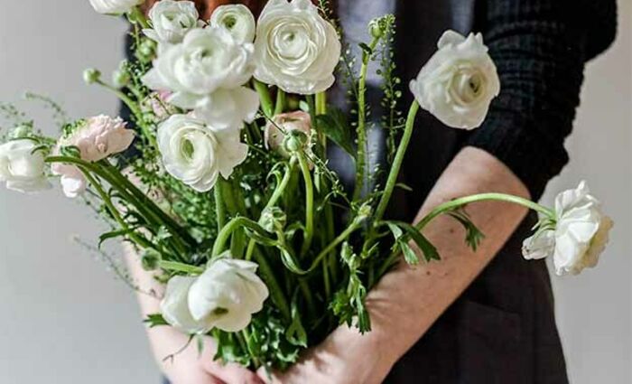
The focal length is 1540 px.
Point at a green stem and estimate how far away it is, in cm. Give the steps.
Location: (462, 203)
Opposite edges: (379, 270), (553, 210)
Size in pixels = sqrt((553 - 379)^2 + (270 - 210)^2) = 184 px
Actual size: about 16.9 cm
Distance from the camera = focal length * actual size / size in pixels = 1540 * 16.9 / 184 = 141.4 cm
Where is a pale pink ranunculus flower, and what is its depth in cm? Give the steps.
Location: (91, 148)
Opposite edges: (61, 186), (121, 118)
Size in pixels = sqrt((121 - 61)^2 + (186 - 118)^2) = 91 px
Actual size: about 8.2 cm
Distance from the camera = focal length * actual size / size in pixels = 1540 * 8.2 / 91 = 138.8 cm
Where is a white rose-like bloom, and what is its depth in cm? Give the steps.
Location: (208, 77)
Opposite edges: (162, 51), (258, 105)
Size in pixels = sqrt((258 - 162)^2 + (105 - 51)^2) = 110 px
Actual size: about 8.6 cm
Distance from the camera = focal length * actual size / size in pixels = 1540 * 8.6 / 110 = 120.4 cm
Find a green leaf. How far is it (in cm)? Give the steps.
Location: (417, 239)
Opposite edges: (388, 221), (440, 259)
Size in pixels = sqrt((440 - 388)^2 + (259 - 221)^2) = 64 px
Actual size: about 6.0 cm
Distance from the camera = focal length * actual size / size in pixels = 1540 * 6.0 / 64 = 144.4 cm
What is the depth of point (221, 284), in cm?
124.5
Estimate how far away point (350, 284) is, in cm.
144.8
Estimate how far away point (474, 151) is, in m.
1.575
